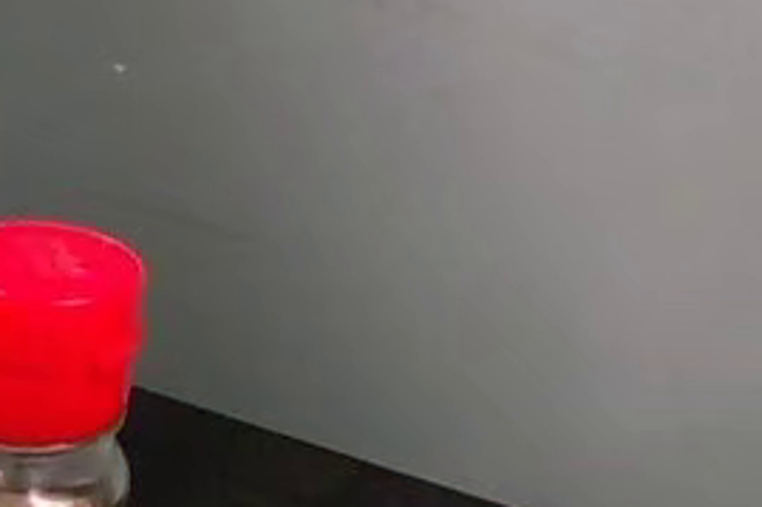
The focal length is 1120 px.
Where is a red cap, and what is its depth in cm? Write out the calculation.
Location: (35, 298)
Edge pixels: (31, 446), (39, 223)
Apparent size = √((39 − 31)² + (446 − 223)²) = 223 px
True size ≈ 3.5 cm
Distance from the camera = focal length × true size / apparent size = 1120 × 3.5 / 223 = 17.6 cm
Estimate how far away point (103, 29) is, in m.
0.753
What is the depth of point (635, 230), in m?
0.733
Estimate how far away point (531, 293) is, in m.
0.759
